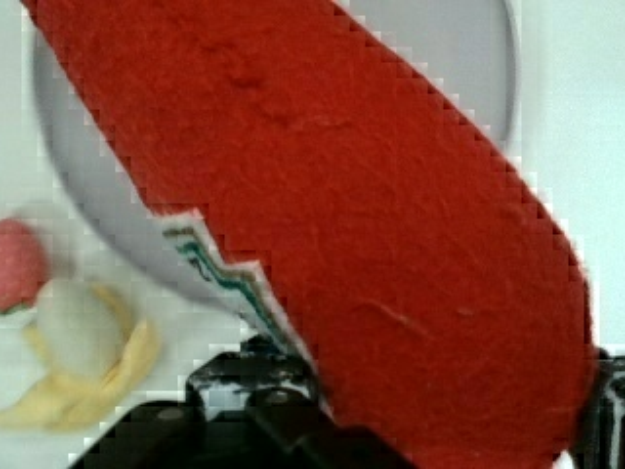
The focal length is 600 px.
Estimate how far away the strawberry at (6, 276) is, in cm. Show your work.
True size ≈ 4.5 cm
Edges: (6, 219), (6, 311)
Size in pixels = 311 - 219 = 92 px
Depth = focal length * true size / size in pixels = 600 * 4.5 / 92 = 29.3 cm
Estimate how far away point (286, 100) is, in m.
0.109
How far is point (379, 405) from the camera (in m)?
0.117
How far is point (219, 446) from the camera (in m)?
0.103
